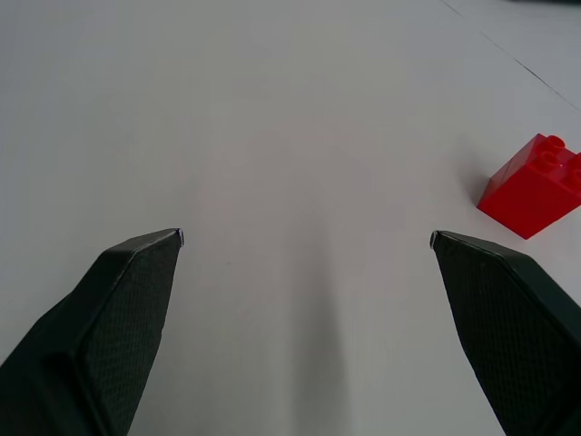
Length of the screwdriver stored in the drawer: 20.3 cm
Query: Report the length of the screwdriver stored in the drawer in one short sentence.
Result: The screwdriver stored in the drawer is 20.3 cm long.
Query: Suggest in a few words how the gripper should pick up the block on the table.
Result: Grip it firmly by opposite sides.
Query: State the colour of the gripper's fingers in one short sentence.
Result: The gripper's fingers are black.
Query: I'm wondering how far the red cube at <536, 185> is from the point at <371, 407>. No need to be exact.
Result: Straight line: 13 centimeters.
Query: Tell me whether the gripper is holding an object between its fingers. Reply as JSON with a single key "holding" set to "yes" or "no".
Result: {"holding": "no"}
